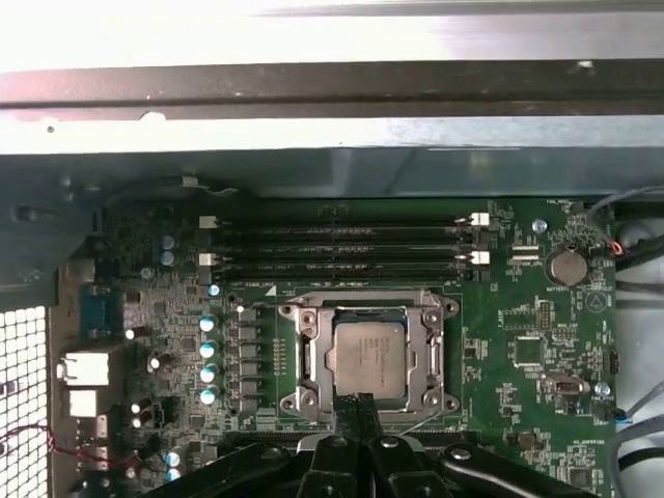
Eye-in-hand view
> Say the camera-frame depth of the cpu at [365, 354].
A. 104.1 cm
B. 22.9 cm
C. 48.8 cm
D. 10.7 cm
B.
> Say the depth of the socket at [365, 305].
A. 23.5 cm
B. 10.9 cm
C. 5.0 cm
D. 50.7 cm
A.
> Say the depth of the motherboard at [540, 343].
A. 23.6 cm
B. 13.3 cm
A.
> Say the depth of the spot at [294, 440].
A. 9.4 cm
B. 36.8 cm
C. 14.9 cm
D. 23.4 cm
D.
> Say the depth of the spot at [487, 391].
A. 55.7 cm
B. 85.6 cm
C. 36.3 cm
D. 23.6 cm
D.
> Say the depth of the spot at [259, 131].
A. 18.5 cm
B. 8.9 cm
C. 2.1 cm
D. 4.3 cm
B.
